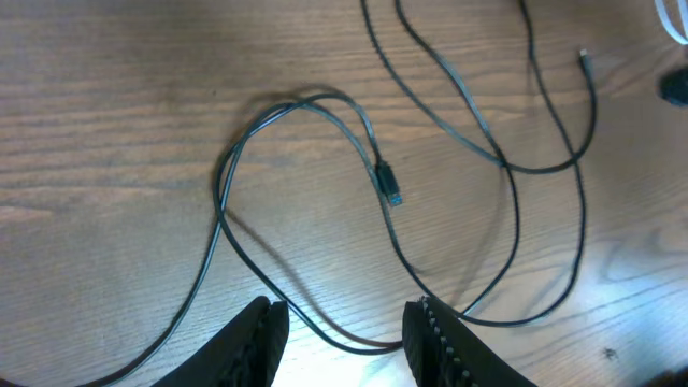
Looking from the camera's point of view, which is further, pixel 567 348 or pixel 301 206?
pixel 567 348

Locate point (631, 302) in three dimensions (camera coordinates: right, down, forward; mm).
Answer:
(361, 138, 438)

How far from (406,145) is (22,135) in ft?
1.004

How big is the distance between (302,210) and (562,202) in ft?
1.010

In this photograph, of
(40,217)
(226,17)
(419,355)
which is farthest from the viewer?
(226,17)

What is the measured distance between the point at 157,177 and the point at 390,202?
20.0cm

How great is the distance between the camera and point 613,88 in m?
0.439

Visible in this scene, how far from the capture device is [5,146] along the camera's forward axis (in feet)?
0.797

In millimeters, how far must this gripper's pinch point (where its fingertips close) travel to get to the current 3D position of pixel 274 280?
217

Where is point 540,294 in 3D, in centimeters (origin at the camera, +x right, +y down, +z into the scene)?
(21.8, 11.3, 39.2)

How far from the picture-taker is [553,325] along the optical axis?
396 mm

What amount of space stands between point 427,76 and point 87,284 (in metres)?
0.344

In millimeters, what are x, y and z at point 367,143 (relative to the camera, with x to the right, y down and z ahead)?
(19, -47, 330)

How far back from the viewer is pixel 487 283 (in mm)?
370

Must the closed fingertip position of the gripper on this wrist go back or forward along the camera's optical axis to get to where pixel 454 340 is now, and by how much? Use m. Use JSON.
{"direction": "back", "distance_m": 0.024}

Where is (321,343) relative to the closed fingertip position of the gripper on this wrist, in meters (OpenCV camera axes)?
(-0.021, 0.100, 0.216)

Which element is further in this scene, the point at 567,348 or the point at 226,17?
the point at 567,348

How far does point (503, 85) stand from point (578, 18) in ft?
0.500

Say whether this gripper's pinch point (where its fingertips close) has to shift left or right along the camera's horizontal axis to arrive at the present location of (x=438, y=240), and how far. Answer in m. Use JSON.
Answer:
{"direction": "right", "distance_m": 0.093}

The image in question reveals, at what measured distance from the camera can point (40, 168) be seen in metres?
0.249

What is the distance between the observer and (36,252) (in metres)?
0.247

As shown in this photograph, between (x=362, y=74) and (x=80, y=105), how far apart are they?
0.231 meters

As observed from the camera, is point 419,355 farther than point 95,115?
No

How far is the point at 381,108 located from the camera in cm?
33.5

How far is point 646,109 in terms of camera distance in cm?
45.8

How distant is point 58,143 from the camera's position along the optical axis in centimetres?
25.3

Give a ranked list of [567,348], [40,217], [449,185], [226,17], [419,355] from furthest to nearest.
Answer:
[567,348] → [449,185] → [226,17] → [40,217] → [419,355]
